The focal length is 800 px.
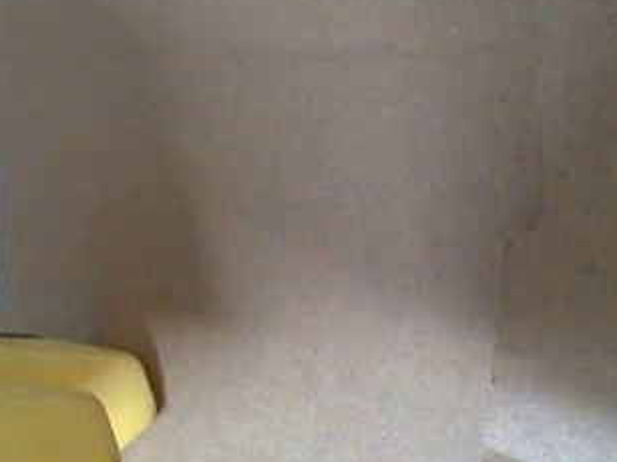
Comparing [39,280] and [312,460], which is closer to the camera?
[312,460]

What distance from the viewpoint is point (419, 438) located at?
11.9 centimetres

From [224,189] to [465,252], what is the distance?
0.183 ft

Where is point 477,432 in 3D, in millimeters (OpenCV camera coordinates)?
(24, 29, 112)

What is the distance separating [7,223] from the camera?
22.0 cm

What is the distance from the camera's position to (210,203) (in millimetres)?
155

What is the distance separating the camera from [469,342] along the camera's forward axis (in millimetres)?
113

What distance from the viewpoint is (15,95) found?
0.703 ft

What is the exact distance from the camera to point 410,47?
11.9 centimetres

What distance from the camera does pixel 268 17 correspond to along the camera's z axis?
0.142 metres

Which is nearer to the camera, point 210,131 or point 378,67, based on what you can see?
point 378,67

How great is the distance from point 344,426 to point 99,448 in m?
0.040

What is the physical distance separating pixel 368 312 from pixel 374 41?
42 mm

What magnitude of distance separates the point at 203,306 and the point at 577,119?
0.085m

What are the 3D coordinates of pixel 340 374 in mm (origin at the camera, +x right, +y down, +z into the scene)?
(5, 24, 131)

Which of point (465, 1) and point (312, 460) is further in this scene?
point (312, 460)

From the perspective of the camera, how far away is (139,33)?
6.74 inches

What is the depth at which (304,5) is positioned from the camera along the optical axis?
13.5cm

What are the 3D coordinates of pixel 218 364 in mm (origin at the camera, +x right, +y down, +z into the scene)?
(-18, 26, 155)

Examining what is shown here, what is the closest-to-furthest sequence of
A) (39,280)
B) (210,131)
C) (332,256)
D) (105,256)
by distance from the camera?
(332,256), (210,131), (105,256), (39,280)

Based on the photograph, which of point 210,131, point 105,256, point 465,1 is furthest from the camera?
point 105,256

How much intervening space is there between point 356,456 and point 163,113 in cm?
8.0

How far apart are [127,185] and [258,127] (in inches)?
1.76
